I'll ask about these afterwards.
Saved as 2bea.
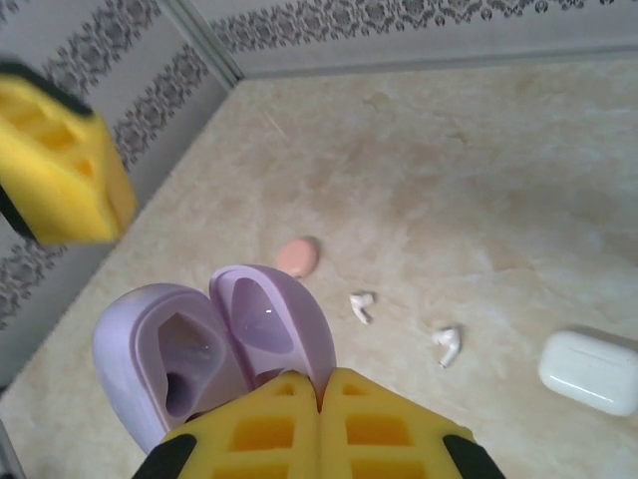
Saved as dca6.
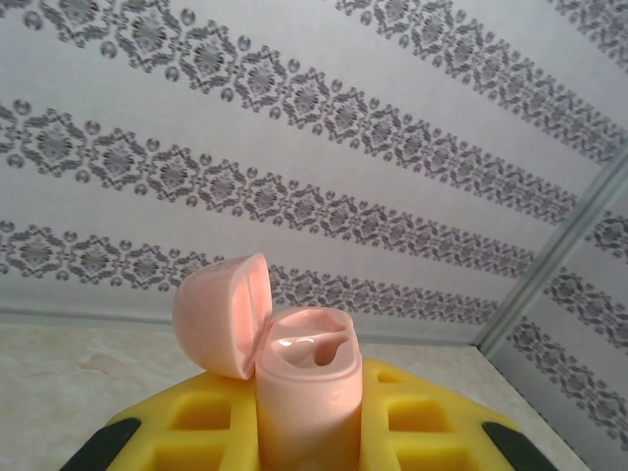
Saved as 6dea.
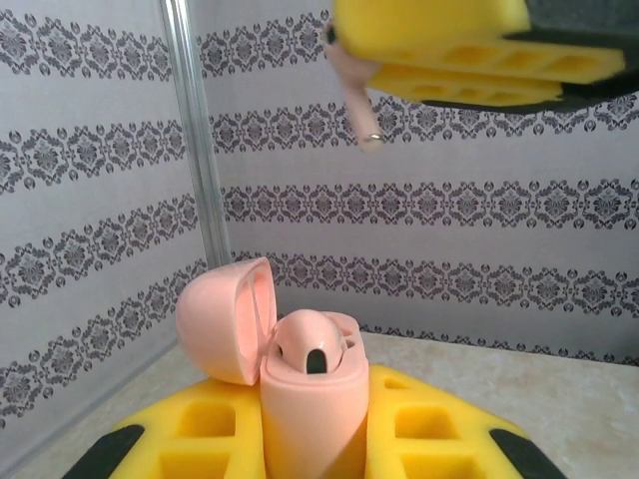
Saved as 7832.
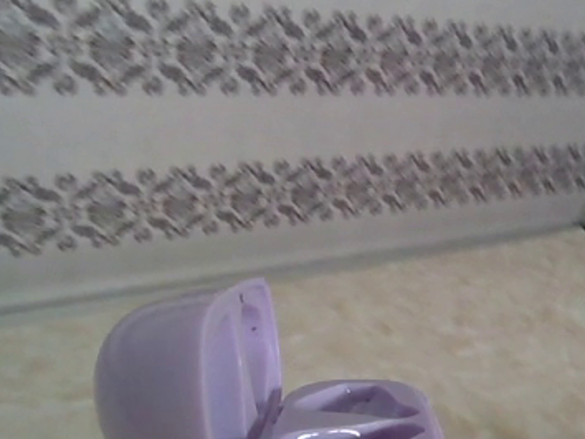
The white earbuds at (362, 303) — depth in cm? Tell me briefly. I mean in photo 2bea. Around 37.9 centimetres.
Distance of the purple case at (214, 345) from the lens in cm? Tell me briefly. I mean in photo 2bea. Approximately 9.9 centimetres.
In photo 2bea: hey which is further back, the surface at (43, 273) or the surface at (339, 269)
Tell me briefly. the surface at (43, 273)
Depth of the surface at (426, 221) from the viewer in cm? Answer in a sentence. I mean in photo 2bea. The surface at (426, 221) sits about 40.4 centimetres away.
